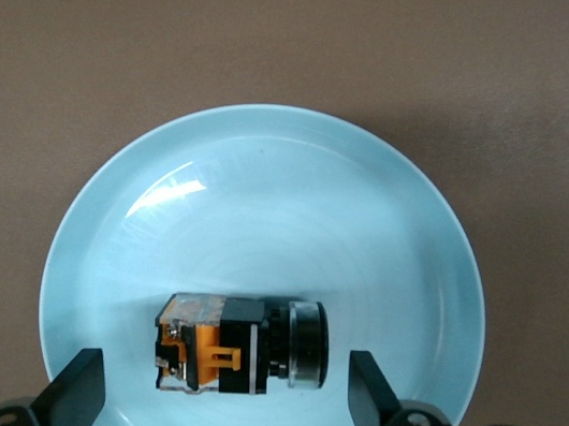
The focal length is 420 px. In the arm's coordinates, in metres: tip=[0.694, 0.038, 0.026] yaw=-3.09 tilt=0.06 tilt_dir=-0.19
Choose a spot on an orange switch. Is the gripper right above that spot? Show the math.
Orange switch: at (238, 342)
Going straight down, the gripper lands at: (226, 373)
Offset right in the image ≈ 0.006 m
Offset up in the image ≈ 0.015 m
Image right, in the arm's axes = (cos(yaw), sin(yaw)) = (cos(-3.09), sin(-3.09)) = (-0.999, -0.052)
Image up, in the arm's axes = (-sin(yaw), cos(yaw)) = (0.052, -0.999)
Move = offset right · image right + offset up · image up = 0.006 · (-0.999, -0.052) + 0.015 · (0.052, -0.999) = (-0.005, -0.015) m
New position = tip + move = (0.694, 0.038) + (-0.005, -0.015) = (0.689, 0.023) m
Distance to move = √((-0.005)² + (-0.015)²) = 0.016 m
Lined up (within 0.02 m)? 0.016 < 0.02, so yes
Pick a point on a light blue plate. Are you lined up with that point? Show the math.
Light blue plate: at (260, 158)
Going straight down, the gripper lands at: (226, 373)
Offset right in the image ≈ 0.014 m
Offset up in the image ≈ 0.084 m
Image right, in the arm's axes = (cos(yaw), sin(yaw)) = (cos(-3.09), sin(-3.09)) = (-0.999, -0.052)
Image up, in the arm's axes = (-sin(yaw), cos(yaw)) = (0.052, -0.999)
Move = offset right · image right + offset up · image up = 0.014 · (-0.999, -0.052) + 0.084 · (0.052, -0.999) = (-0.010, -0.085) m
New position = tip + move = (0.694, 0.038) + (-0.010, -0.085) = (0.684, -0.047) m
Distance to move = √((-0.010)² + (-0.085)²) = 0.086 m
Lined up (within 0.02 m)? 0.086 ≥ 0.02, so no
